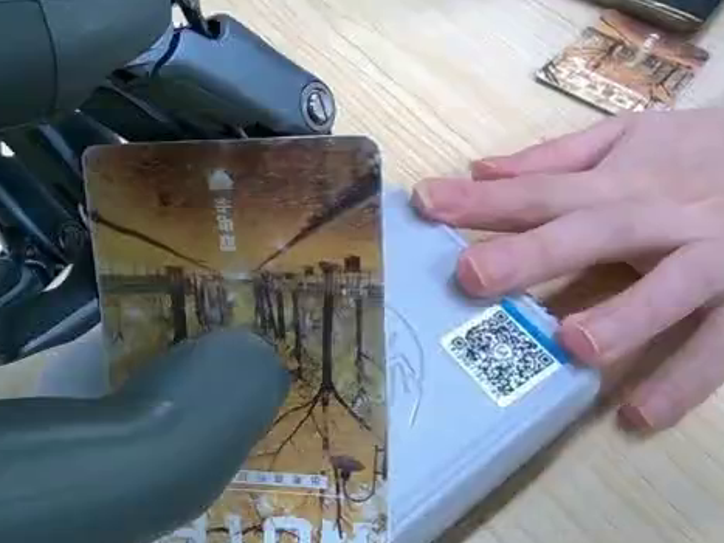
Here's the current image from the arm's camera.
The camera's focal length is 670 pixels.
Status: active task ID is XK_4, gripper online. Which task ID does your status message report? The active task ID is XK_4.
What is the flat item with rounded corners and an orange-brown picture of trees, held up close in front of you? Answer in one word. Card
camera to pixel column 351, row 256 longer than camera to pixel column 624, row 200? No.
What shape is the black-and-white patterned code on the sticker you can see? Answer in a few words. Roughly square
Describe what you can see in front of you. A dark robotic hand is holding a card printed with an orange-brown scene of bare trees, above a light wooden surface. Behind it is a pale grey, block-like object with a QR code sticker, and a person's hand rests against it from the right. Another item with a similar brown picture lies near the top right corner, next to part of a dark object.
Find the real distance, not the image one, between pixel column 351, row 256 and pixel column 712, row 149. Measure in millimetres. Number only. 138
